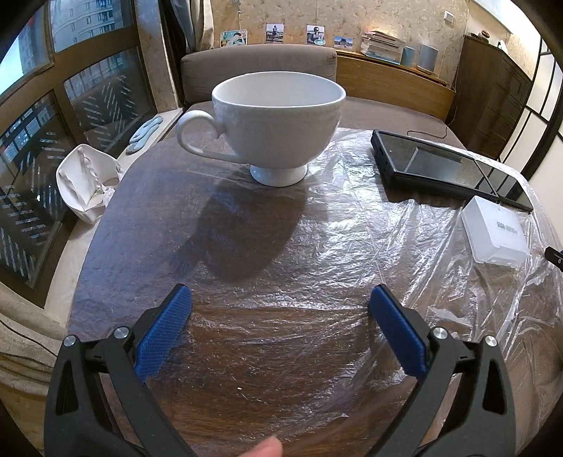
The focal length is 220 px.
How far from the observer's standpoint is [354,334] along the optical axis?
95 millimetres

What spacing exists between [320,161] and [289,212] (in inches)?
2.43

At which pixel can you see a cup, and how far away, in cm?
(278,120), 9.4 cm

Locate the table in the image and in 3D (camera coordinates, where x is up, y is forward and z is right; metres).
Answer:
(225, 401), at (-0.080, 0.076, -0.025)

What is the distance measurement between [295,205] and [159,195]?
105 mm

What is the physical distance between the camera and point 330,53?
865mm

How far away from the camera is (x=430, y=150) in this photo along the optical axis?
167 millimetres

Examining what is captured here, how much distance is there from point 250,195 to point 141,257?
0.085 m

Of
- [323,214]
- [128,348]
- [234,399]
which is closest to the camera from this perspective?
[128,348]

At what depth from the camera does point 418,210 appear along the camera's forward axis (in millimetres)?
142

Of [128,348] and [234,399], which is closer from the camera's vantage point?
[128,348]

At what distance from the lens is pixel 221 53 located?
2.833 ft

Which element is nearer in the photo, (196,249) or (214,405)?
(214,405)

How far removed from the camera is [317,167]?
166 millimetres

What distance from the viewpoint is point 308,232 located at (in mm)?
130

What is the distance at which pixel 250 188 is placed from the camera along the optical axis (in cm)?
15.2

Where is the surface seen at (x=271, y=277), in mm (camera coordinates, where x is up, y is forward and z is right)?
(-25, 114, -5)

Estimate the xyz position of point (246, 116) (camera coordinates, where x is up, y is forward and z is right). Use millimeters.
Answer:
(55, 94, -16)

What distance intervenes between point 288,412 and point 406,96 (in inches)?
65.56

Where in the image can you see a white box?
[496, 234]
